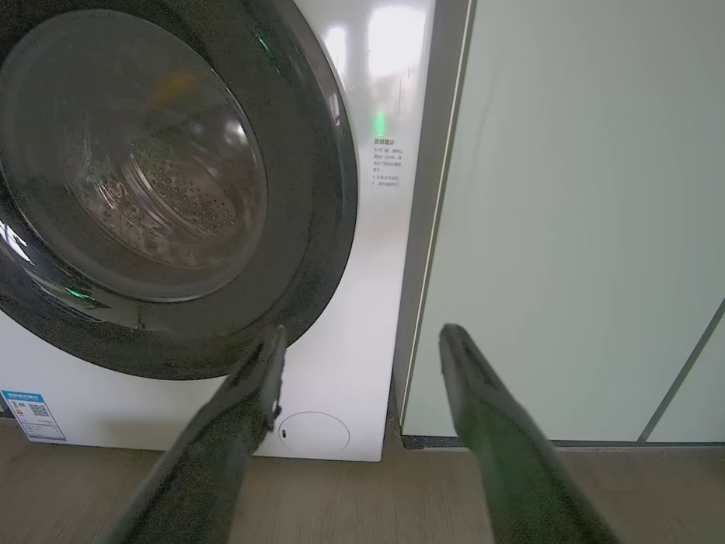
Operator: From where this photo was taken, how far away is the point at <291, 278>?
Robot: 16.6 inches
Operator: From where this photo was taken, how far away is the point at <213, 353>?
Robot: 18.3 inches
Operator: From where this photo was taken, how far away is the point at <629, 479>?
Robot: 25.0 inches
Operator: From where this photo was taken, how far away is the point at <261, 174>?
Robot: 15.6 inches
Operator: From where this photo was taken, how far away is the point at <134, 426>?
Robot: 23.1 inches
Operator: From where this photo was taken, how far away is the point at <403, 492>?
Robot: 23.7 inches
